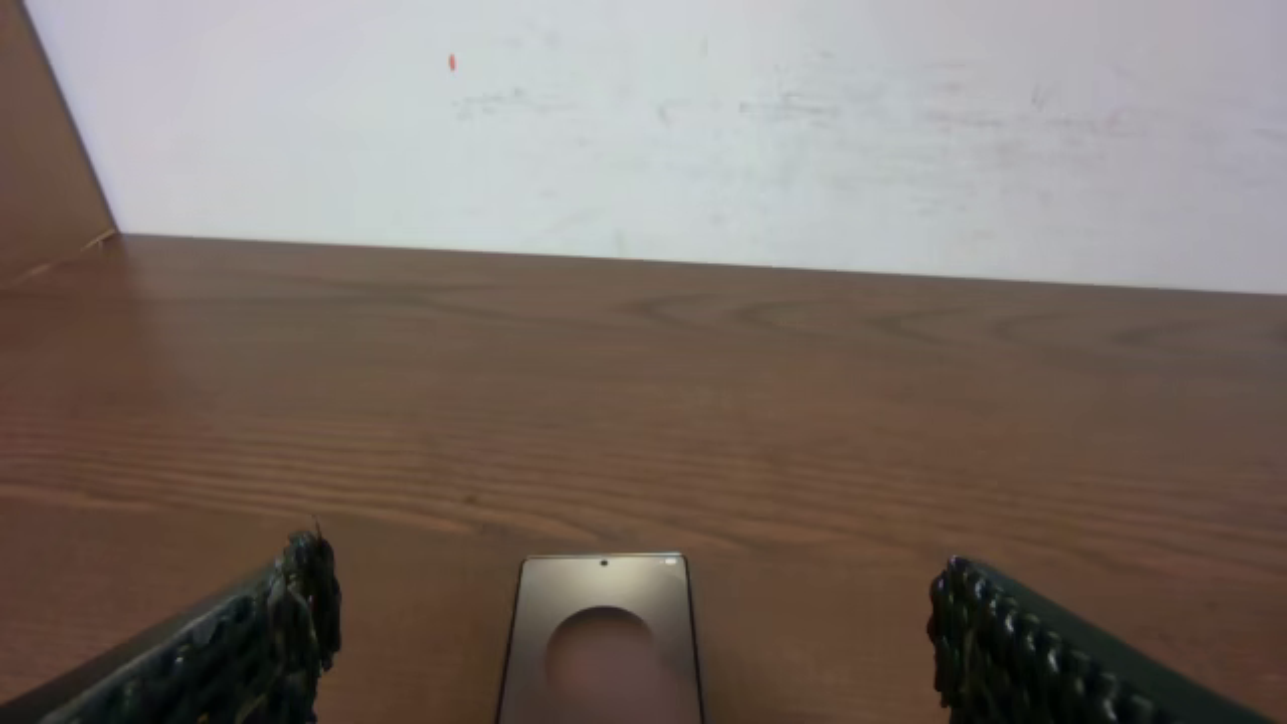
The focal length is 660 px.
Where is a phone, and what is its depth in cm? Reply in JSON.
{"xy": [602, 634], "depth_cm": 27.6}
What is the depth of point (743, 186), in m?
0.58
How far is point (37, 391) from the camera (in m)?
0.41
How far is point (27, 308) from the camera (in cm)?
49.8
